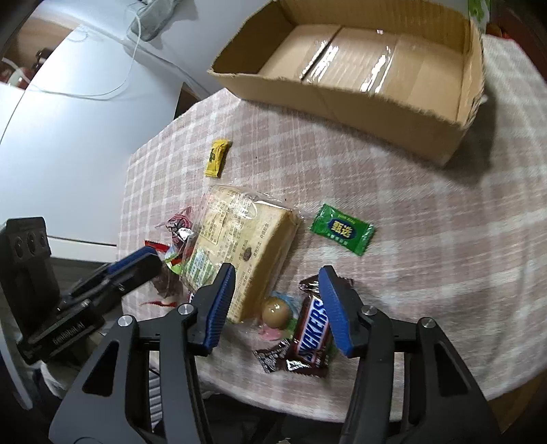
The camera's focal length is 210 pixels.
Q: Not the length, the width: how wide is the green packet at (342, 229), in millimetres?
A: Around 22 mm across.
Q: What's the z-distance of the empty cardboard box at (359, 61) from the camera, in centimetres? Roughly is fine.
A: About 16 cm.
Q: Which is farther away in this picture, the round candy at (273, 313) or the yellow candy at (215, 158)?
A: The yellow candy, I'd say.
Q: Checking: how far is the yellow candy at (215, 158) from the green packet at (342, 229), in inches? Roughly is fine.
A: approx 6 in
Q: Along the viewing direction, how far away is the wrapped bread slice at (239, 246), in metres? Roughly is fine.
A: It's roughly 0.17 m from the lens.
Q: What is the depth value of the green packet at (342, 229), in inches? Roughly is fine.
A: Somewhere near 6 in.
